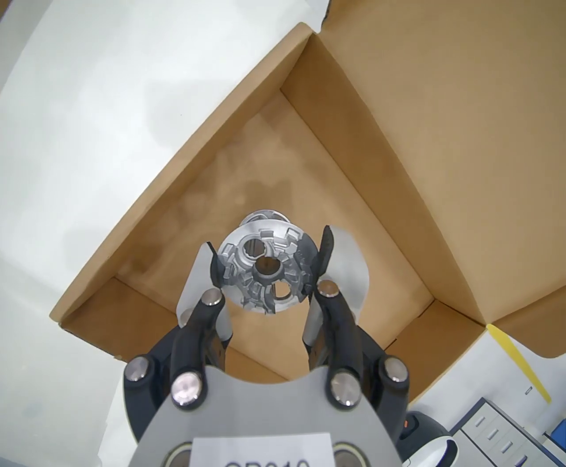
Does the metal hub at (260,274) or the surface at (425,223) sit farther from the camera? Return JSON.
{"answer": "surface at (425,223)"}
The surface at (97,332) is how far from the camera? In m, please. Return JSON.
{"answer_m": 0.136}
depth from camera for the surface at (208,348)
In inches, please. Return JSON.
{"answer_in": 2.9}
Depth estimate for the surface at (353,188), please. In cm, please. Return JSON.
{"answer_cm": 19.5}
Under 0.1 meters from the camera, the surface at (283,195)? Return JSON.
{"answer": false}
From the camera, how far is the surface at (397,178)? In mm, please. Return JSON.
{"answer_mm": 136}
